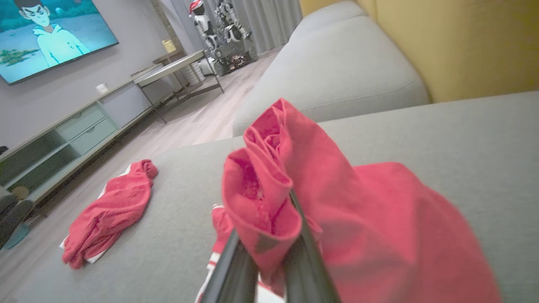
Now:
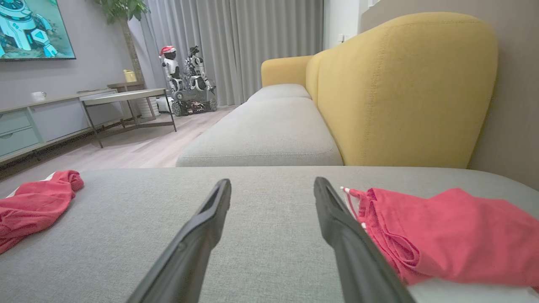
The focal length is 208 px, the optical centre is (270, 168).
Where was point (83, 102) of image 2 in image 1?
[138, 84]
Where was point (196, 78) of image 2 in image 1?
[230, 28]
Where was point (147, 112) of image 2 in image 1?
[194, 79]
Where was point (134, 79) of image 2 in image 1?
[173, 48]
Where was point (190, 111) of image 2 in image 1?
[232, 67]
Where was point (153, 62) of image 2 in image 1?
[186, 23]
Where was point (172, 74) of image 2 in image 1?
[205, 31]
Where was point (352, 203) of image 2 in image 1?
[474, 164]
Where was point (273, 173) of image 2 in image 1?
[344, 130]
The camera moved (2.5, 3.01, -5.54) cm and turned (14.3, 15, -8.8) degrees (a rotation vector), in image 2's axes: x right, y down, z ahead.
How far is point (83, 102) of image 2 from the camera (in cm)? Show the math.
Match in image 1: (138, 84)
Lens distortion: too large to triangulate
Depth by eye ≈ 185.1 cm
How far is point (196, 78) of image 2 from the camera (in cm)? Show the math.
Match in image 1: (230, 28)
Lens distortion: small
Corrected for the turn = (230, 28) rotated by (-14.3, -15, 8.8) degrees = (196, 79)
Shift in y = 79 - 78 = 1 px, too small to triangulate
Depth by eye ≈ 329.4 cm
